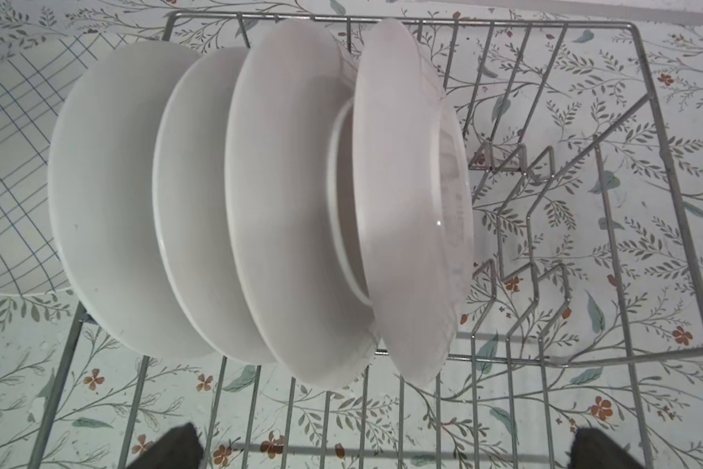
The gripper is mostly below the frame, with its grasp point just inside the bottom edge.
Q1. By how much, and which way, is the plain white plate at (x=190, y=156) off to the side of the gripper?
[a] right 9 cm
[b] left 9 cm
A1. b

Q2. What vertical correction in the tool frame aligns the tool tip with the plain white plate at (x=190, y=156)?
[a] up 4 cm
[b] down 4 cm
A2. a

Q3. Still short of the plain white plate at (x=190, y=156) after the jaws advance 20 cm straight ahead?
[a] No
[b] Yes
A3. a

